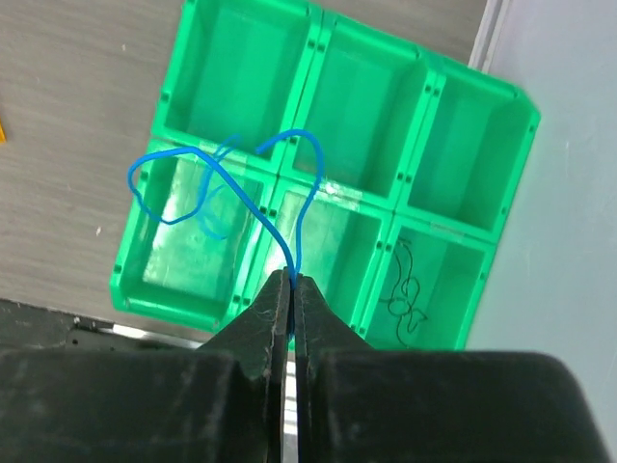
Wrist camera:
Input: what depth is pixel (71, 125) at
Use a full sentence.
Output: The camera is separated from pixel (71, 125) by 42.9 cm.
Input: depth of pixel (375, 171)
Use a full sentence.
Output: The camera is separated from pixel (375, 171) by 46.7 cm.
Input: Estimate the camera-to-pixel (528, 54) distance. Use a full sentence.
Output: In camera coordinates, pixel (528, 54) has a depth of 47.8 cm.
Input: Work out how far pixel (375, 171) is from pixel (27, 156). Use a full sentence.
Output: The segment joining pixel (375, 171) and pixel (27, 156) has a length of 37.0 cm.
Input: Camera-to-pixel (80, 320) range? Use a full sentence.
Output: The camera sees pixel (80, 320) at a depth of 45.3 cm.
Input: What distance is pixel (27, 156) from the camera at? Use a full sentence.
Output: The distance from the camera to pixel (27, 156) is 42.5 cm.
